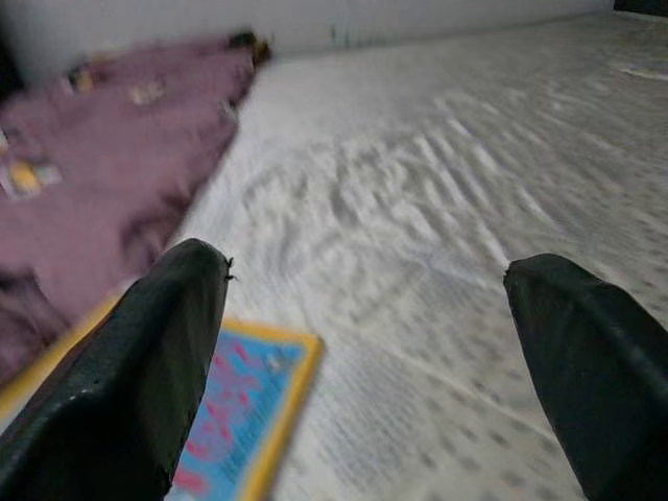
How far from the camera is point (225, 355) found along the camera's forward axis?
31.2cm

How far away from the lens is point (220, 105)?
2.757 feet

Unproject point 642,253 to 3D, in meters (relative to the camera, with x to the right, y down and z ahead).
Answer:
(0.268, 0.005, 0.365)

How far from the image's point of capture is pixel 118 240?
0.424 metres

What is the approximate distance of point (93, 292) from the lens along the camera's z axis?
37.5 centimetres

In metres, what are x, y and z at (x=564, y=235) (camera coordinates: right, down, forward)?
(0.218, -0.012, 0.399)

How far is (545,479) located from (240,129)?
2.360 feet

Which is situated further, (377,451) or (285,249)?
(285,249)

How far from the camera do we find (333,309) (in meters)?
0.355

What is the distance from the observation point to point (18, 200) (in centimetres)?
58.3

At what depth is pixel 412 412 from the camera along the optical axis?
0.878ft

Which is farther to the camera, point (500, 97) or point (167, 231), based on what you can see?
point (500, 97)

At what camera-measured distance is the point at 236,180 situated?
60.2cm

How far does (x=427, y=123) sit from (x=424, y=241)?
0.347 meters

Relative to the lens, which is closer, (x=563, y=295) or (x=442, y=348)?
(x=563, y=295)

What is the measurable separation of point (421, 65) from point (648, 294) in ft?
2.856

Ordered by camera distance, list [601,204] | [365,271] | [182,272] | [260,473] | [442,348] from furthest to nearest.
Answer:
[601,204] → [365,271] → [442,348] → [260,473] → [182,272]

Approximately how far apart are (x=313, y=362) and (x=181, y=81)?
954 millimetres

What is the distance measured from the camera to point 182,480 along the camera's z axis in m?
0.235

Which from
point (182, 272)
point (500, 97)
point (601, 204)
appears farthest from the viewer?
point (500, 97)

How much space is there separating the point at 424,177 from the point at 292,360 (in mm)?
317

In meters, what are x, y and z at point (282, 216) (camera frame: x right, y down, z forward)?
(-0.062, -0.036, 0.496)

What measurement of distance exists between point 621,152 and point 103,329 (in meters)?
0.627
